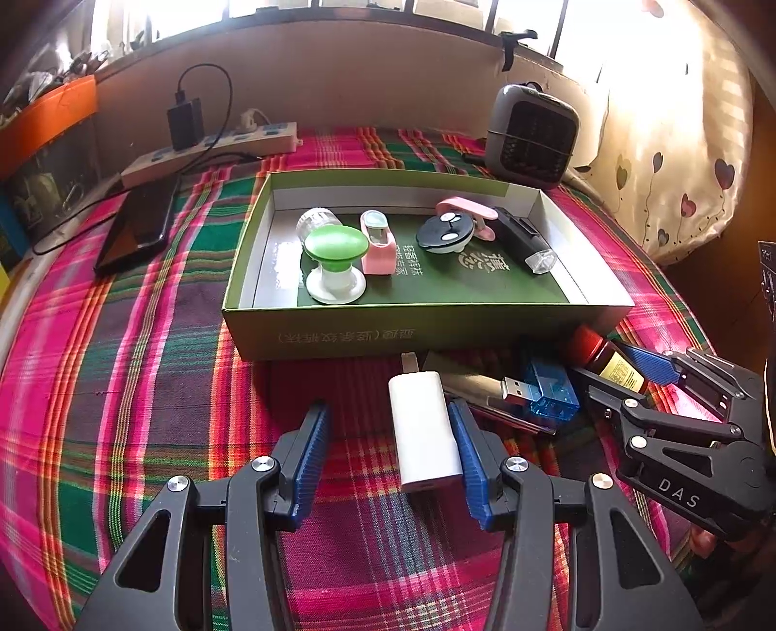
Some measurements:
Do you think the white charger or the black phone is closer to the camera?
A. the white charger B. the black phone
Answer:
A
The green-topped stand is how far from the camera?
A. 42.7 centimeters B. 75.1 centimeters C. 24.3 centimeters D. 13.9 centimeters
Answer:
D
Which one is more in the foreground, the grey heater or the black flashlight?
A. the black flashlight B. the grey heater
Answer:
A
between the red cap and the pink clip which is further from camera
A. the red cap B. the pink clip
Answer:
B
Exceeds 3 centimeters in width: the white charger?
A. No B. Yes
Answer:
A
